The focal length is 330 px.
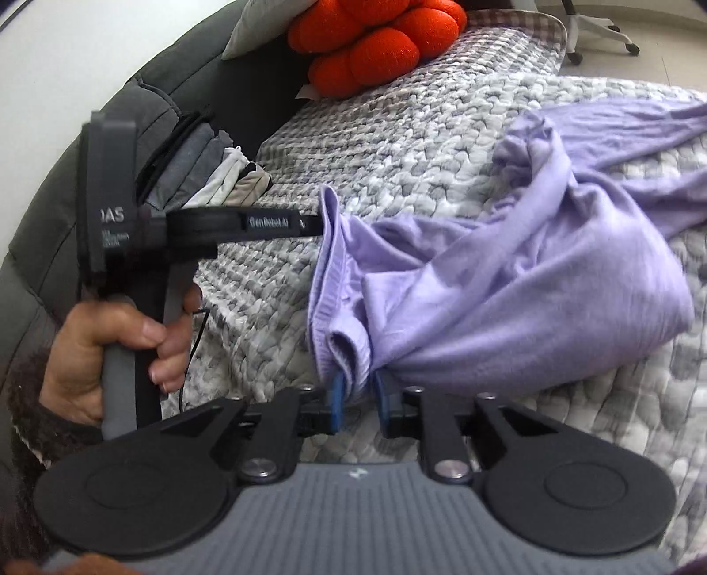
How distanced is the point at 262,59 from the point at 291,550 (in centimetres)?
88.5

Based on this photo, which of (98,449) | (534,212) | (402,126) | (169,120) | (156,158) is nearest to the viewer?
(98,449)

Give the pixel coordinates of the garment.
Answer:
(530,266)

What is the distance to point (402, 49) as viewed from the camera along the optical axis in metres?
0.449

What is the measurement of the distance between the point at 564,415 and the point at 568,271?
0.230 ft

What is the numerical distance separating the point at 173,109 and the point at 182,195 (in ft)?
1.135

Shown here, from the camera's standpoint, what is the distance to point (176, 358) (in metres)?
0.176

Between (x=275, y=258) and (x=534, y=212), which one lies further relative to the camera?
(x=275, y=258)

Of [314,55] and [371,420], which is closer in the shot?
[371,420]

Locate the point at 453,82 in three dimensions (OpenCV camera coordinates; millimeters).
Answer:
(126, -270, 345)

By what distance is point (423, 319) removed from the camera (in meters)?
0.144

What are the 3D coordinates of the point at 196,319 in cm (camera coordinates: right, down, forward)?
(-20.3, 3.2, 38.8)

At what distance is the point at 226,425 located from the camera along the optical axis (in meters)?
0.070

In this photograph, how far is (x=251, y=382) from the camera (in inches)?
10.20

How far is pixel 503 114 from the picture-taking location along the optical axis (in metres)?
0.266

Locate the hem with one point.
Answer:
(349, 350)

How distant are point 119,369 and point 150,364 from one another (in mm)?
20

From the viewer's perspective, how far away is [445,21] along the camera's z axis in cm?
42.7

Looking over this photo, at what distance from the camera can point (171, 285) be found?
174mm
